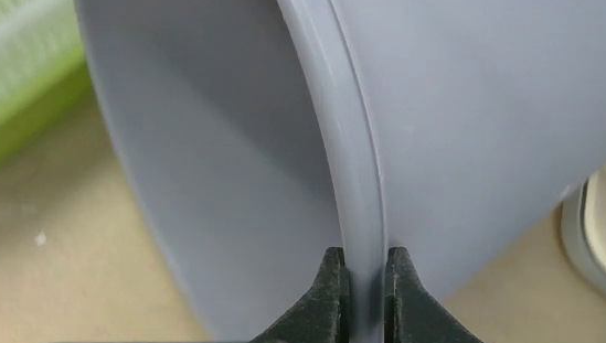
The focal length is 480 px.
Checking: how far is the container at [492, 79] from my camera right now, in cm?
13.0 centimetres
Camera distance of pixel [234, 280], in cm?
25.6 centimetres
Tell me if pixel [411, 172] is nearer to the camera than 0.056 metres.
no
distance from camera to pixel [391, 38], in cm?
11.5 centimetres
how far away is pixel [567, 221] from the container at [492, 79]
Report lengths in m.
0.330 metres
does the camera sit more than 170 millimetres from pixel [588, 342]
yes
